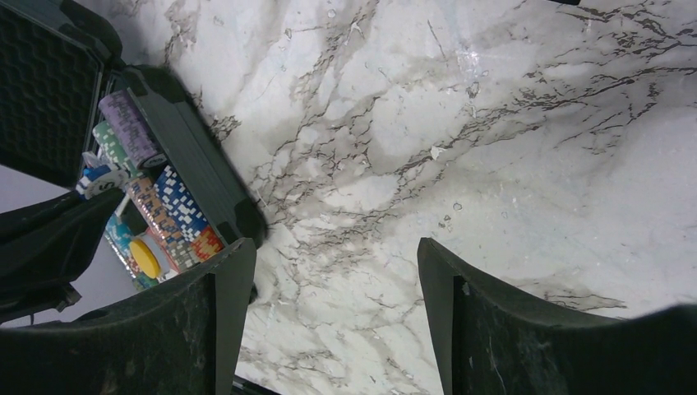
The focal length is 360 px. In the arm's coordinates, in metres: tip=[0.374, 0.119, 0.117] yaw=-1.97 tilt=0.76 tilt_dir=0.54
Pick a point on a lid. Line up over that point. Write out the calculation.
Lid: at (49, 100)
Going straight down, the gripper lands at: (442, 171)
Gap right in the image ≈ -0.441 m
Gap up in the image ≈ 0.011 m
Image right, in the arm's axes = (cos(yaw), sin(yaw)) = (cos(-1.97), sin(-1.97)) = (-0.389, -0.921)
Image up, in the arm's axes = (-sin(yaw), cos(yaw)) = (0.921, -0.389)
Move = gap right * image right + gap up * image up = -0.441 * (-0.389, -0.921) + 0.011 * (0.921, -0.389) = (0.182, 0.402) m
New position = tip + move = (0.374, 0.119) + (0.182, 0.402) = (0.556, 0.521) m
Length of the move = sqrt(0.182^2 + 0.402^2) = 0.441 m
Lined up already (within 0.02 m)? 0.441 >= 0.02, so no
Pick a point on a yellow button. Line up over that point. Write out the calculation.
Yellow button: at (144, 257)
Going straight down, the gripper lands at: (442, 171)
Gap right in the image ≈ -0.311 m
Gap up in the image ≈ -0.152 m
Image right, in the arm's axes = (cos(yaw), sin(yaw)) = (cos(-1.97), sin(-1.97)) = (-0.389, -0.921)
Image up, in the arm's axes = (-sin(yaw), cos(yaw)) = (0.921, -0.389)
Move = gap right * image right + gap up * image up = -0.311 * (-0.389, -0.921) + (-0.152) * (0.921, -0.389) = (-0.019, 0.346) m
New position = tip + move = (0.374, 0.119) + (-0.019, 0.346) = (0.355, 0.465) m
Length of the move = sqrt((-0.019)^2 + 0.346^2) = 0.347 m
Lined up already (within 0.02 m)? 0.347 >= 0.02, so no
